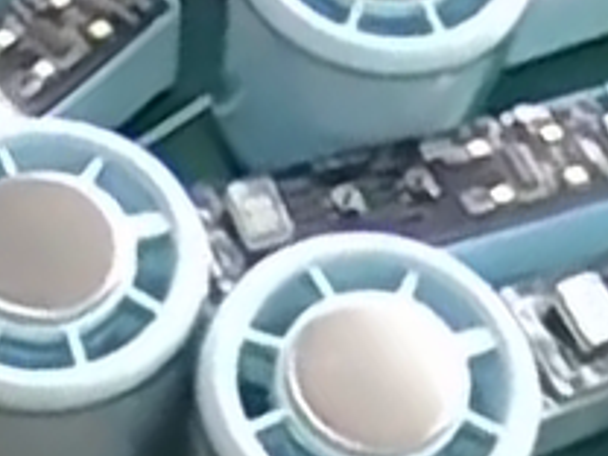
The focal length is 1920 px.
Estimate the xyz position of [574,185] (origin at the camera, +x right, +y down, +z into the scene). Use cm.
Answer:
(5.3, -0.8, 37.8)

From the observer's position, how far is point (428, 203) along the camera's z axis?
366mm

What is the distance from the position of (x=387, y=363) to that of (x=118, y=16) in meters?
0.112

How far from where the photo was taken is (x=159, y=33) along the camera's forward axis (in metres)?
0.397

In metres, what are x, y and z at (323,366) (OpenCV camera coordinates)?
(0.003, 0.023, 0.320)

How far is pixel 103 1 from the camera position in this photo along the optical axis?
1.299 ft

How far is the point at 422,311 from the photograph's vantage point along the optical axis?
0.333 metres

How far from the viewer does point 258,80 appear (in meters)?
0.405

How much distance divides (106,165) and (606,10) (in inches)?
4.73

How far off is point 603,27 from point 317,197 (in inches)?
3.39

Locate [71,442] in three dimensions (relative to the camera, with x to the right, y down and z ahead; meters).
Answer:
(-0.044, 0.041, 0.360)

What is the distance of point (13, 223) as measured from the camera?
0.334 m

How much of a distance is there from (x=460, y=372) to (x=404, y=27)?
0.073 meters

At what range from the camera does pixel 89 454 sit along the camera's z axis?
0.362 meters

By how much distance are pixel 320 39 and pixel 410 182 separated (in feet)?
0.106

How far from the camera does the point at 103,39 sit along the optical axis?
39.2cm

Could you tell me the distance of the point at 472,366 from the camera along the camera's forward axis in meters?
0.331
